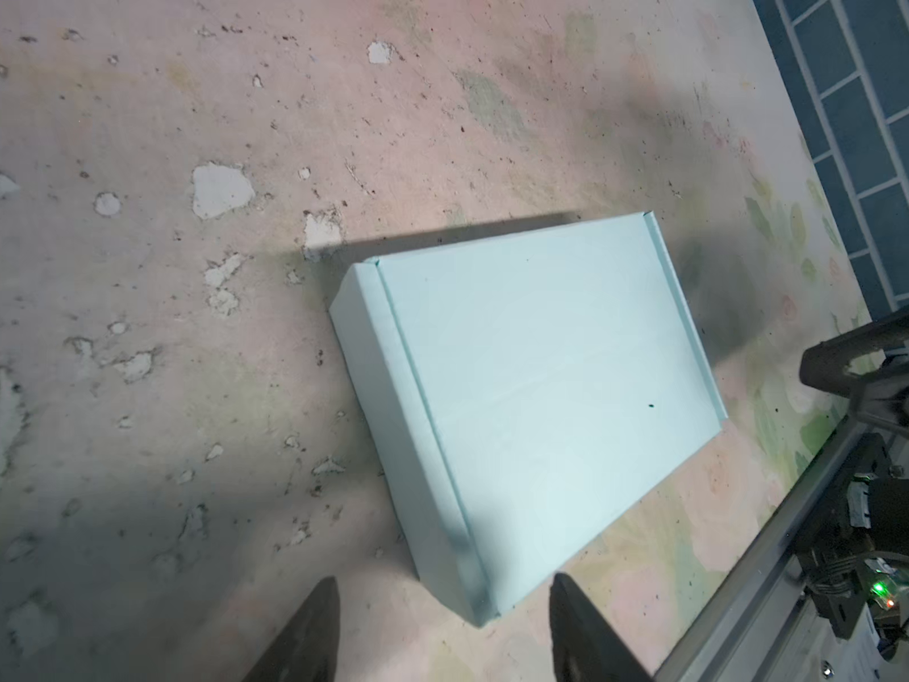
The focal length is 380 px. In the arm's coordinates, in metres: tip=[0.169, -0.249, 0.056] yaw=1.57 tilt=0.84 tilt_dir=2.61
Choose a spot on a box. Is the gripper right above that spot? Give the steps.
Box: at (530, 402)
Going straight down, the gripper lands at: (370, 557)
Offset right in the picture ≈ 0.039 m
Offset up in the picture ≈ 0.048 m
Picture right, in the arm's axes = (cos(yaw), sin(yaw)) = (cos(1.57), sin(1.57)) = (0.001, 1.000)
Picture up, in the arm's axes = (-sin(yaw), cos(yaw)) = (-1.000, 0.001)
Move = offset right * picture right + offset up * picture up = 0.039 * (0.001, 1.000) + 0.048 * (-1.000, 0.001) = (-0.048, 0.039) m
Goal = tip + move = (0.169, -0.249) + (-0.048, 0.039) = (0.121, -0.210) m
Distance to move = sqrt((-0.048)^2 + 0.039^2) = 0.062 m
Lined up (within 0.02 m)? 0.062 >= 0.02, so no
